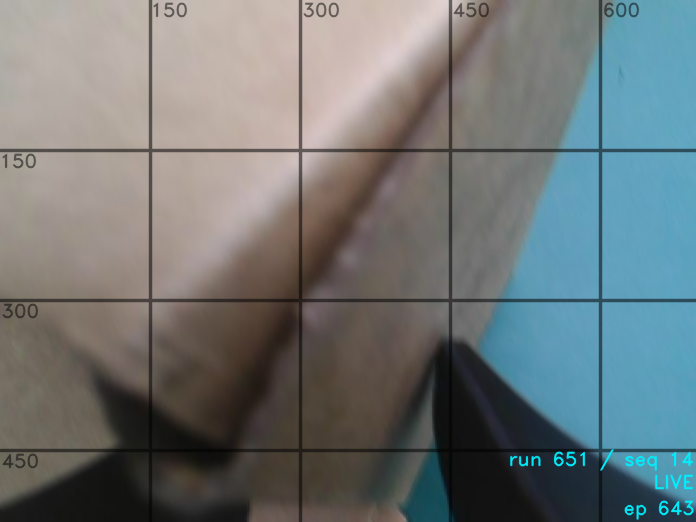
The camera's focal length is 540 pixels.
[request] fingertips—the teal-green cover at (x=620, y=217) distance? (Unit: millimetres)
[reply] 157 millimetres
